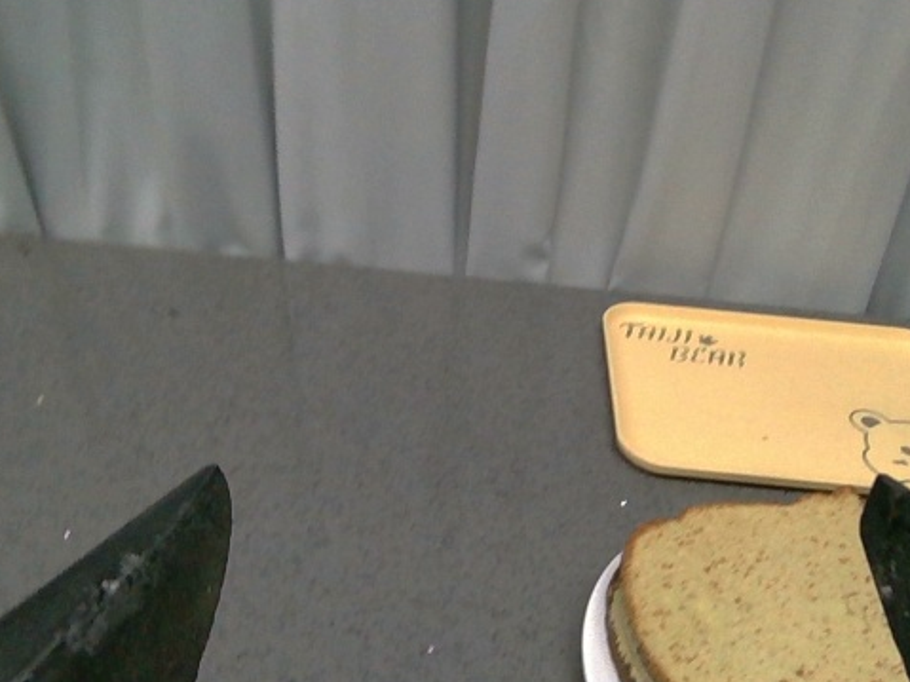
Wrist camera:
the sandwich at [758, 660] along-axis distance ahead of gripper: 13.6cm
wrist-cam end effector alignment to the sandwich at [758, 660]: Right by 11.4cm; down by 21.4cm
